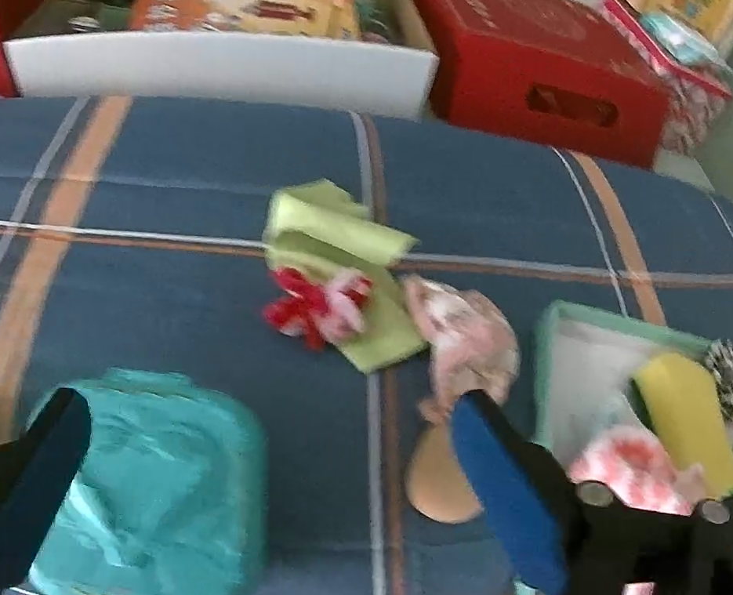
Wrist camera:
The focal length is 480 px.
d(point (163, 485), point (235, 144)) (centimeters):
26.8
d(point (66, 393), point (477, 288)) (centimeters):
26.0
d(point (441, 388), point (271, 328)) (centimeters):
9.8
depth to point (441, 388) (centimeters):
23.4
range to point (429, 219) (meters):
0.332
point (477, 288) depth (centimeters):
30.9
